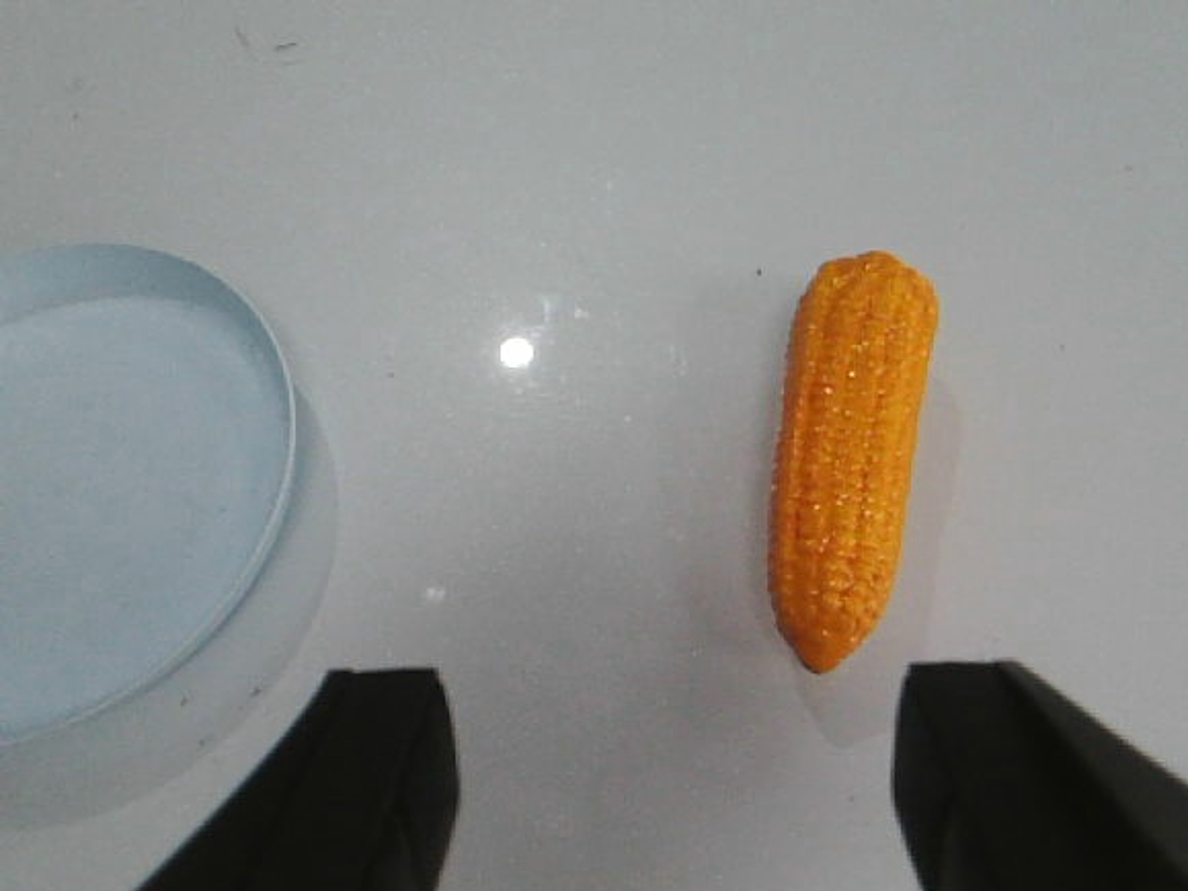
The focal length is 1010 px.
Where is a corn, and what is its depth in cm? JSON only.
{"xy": [868, 313], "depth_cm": 31.6}
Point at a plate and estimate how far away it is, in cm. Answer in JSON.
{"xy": [148, 411], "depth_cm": 36.9}
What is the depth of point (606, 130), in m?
0.407
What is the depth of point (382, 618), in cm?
33.1
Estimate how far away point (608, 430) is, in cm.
35.3
